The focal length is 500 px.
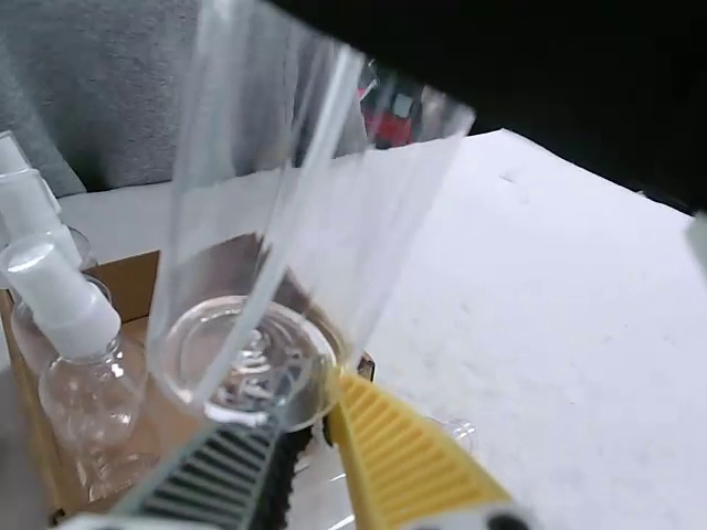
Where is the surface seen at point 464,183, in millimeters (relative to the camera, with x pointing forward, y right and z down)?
(577, 126, -96)

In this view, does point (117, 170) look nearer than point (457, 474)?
No

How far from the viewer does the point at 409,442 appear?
10.3cm

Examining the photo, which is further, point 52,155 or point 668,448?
point 52,155

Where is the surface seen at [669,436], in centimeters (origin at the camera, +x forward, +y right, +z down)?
(30.8, 19.4, 10.5)

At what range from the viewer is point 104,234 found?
1.535 feet

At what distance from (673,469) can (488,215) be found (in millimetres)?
291

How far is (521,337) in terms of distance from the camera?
0.370 meters

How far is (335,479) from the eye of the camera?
273mm

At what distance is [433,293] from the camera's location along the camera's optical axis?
40.9 cm

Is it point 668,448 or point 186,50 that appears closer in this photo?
point 668,448

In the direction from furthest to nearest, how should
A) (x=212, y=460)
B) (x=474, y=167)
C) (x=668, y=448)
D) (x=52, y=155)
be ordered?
(x=474, y=167) → (x=52, y=155) → (x=668, y=448) → (x=212, y=460)

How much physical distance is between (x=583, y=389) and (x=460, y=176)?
32.4cm

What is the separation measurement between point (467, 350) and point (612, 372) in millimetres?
100

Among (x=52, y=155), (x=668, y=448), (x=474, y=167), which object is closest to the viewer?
(x=668, y=448)

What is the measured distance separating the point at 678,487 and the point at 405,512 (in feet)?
0.889

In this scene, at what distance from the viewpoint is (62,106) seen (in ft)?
1.431

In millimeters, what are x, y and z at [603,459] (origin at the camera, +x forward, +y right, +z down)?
(291, 144, 112)

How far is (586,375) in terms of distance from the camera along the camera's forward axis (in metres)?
0.343

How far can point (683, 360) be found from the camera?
360 mm

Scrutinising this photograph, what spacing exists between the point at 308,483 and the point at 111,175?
37.5cm

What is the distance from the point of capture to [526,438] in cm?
29.6
